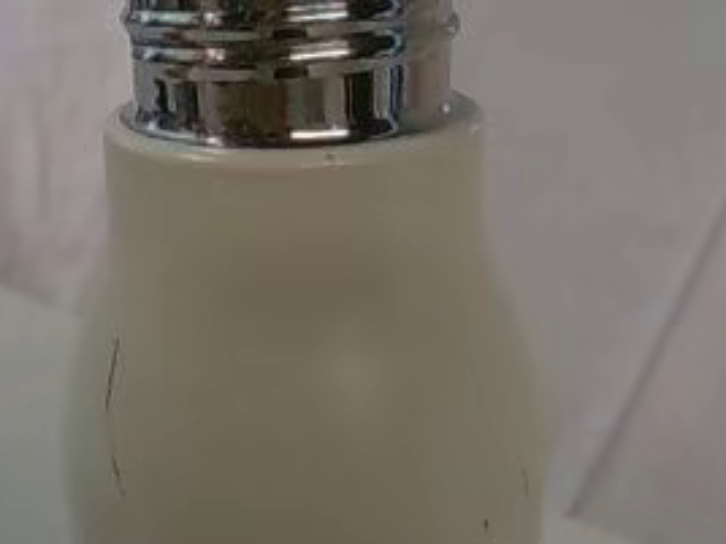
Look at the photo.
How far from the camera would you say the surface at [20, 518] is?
16.5 inches
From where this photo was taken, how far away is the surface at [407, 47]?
4.8 inches
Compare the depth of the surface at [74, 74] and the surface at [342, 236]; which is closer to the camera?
the surface at [342, 236]
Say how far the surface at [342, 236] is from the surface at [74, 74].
22.2 inches
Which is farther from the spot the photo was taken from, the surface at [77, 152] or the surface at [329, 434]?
the surface at [77, 152]
